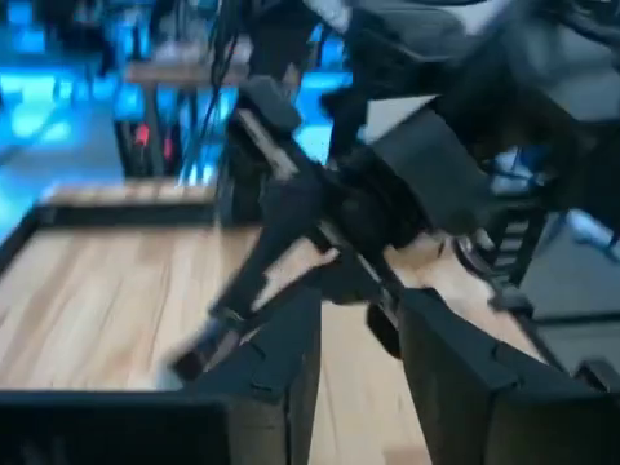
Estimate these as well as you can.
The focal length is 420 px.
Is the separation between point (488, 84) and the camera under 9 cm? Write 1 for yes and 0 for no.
0

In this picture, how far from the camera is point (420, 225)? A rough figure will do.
Depth: 21 cm.

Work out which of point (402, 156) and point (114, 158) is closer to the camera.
point (402, 156)

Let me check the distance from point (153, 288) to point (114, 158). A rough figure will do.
Around 281 cm, point to point.

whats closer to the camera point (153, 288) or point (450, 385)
That would be point (450, 385).

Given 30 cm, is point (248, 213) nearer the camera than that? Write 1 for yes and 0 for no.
0

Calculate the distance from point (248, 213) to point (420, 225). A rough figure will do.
Around 58 cm, point to point.

